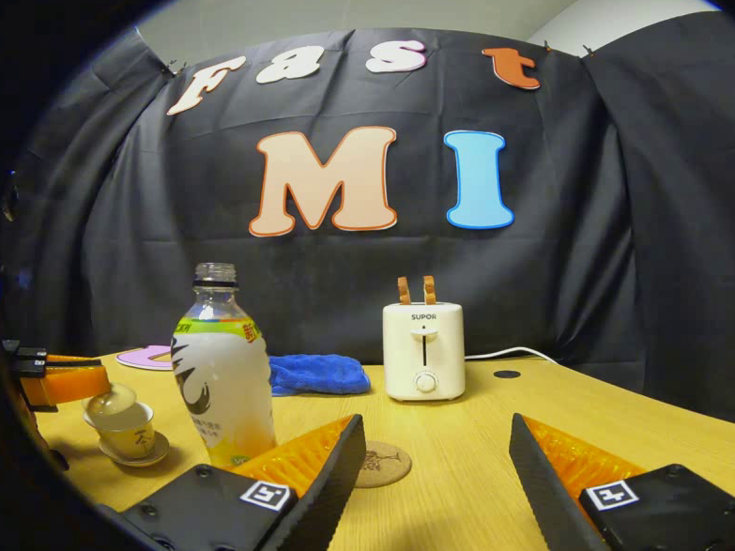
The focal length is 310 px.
> Which one is more in the foreground, the spot at pixel (652, 128) or the spot at pixel (407, 430)?
spot at pixel (407, 430)
> Which of the spot at pixel (247, 359) and the spot at pixel (497, 264) is at the greater distance from the camera?
spot at pixel (497, 264)
> Estimate how far from the lens the spot at pixel (512, 258) is. [centimeters]
66.3
> Please tell me the depth of the spot at pixel (295, 242) as seen from the camera. [centimeters]
73.9
